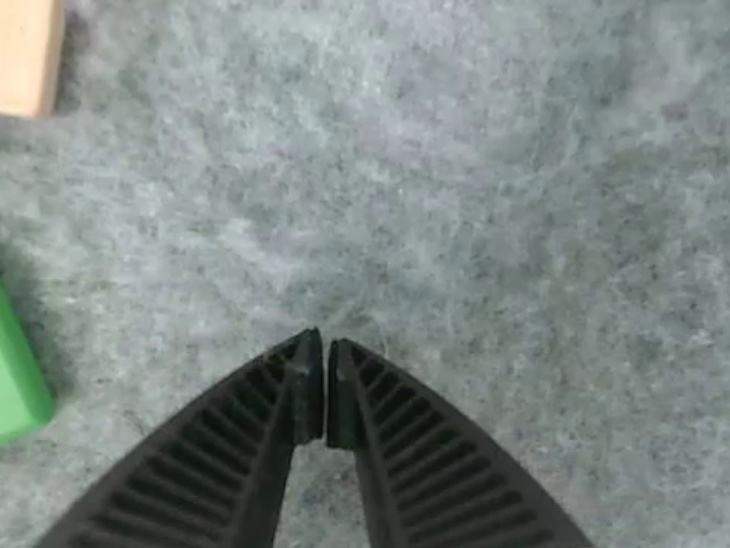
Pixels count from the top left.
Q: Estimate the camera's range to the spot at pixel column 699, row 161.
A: 134 mm
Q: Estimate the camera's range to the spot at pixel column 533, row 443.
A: 136 mm
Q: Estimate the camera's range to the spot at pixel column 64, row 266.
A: 121 mm
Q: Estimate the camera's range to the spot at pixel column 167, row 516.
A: 88 mm
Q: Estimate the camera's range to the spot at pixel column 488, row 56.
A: 127 mm
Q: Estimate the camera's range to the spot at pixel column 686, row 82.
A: 131 mm
